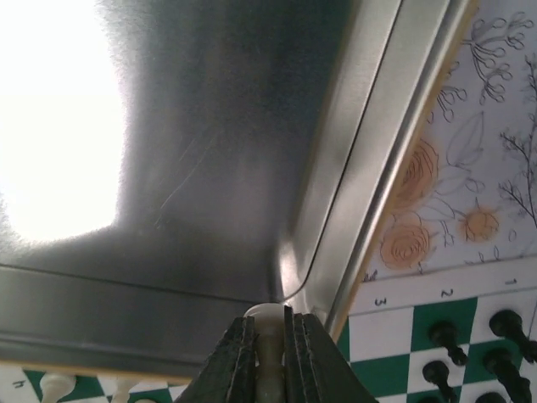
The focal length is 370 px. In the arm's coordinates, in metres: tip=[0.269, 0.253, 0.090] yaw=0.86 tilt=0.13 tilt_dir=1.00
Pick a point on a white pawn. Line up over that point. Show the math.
White pawn: pixel (56, 382)
Where the gripper would land: (276, 336)
Offset right in the image ≈ -0.113 m
Offset up in the image ≈ -0.095 m
Image right, in the arm's axes = (cos(yaw), sin(yaw)) = (cos(0.86), sin(0.86)) = (0.652, 0.758)
Image up, in the arm's axes = (-sin(yaw), cos(yaw)) = (-0.758, 0.652)
Move = offset right × image right + offset up × image up = -0.113 × (0.652, 0.758) + (-0.095) × (-0.758, 0.652) = (-0.002, -0.148) m
Goal = tip + move = (0.269, 0.253) + (-0.002, -0.148) = (0.267, 0.105) m
Distance to move = √((-0.002)² + (-0.148)²) = 0.148 m
Lined up already (within 0.02 m)? 0.148 ≥ 0.02, so no
